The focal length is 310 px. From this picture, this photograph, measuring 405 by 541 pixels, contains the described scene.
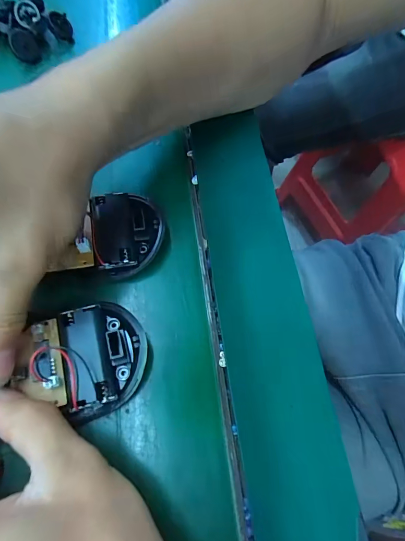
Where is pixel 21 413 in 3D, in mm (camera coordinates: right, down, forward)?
(-75, 59, 123)

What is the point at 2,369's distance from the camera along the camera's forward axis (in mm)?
130

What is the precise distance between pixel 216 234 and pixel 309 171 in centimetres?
95.2

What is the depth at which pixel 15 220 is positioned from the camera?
0.373 ft

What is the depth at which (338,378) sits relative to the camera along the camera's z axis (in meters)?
0.351

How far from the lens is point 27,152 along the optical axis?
11.3cm

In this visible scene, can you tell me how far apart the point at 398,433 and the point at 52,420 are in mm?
353

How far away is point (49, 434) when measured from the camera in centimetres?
11.5

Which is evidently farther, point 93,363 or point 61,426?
point 93,363

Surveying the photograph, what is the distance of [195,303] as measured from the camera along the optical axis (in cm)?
18.1

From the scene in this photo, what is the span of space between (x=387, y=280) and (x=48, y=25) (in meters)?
0.429

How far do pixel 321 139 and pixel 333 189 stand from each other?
64.1 centimetres

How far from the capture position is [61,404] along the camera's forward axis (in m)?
0.145

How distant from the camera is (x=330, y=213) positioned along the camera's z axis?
91.0 cm

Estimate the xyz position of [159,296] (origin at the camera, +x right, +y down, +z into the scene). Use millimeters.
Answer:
(-25, 15, 179)

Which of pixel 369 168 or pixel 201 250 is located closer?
pixel 201 250

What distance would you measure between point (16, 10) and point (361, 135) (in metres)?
0.604

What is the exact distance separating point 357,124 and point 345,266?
0.361m

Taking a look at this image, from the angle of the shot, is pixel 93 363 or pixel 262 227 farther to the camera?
pixel 262 227

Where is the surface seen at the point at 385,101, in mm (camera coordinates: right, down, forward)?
(324, -300, 583)

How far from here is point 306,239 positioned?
1.197 metres

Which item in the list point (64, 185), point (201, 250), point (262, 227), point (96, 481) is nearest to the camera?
point (96, 481)

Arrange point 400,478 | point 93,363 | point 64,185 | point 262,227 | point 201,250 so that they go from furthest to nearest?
1. point 400,478
2. point 262,227
3. point 201,250
4. point 93,363
5. point 64,185
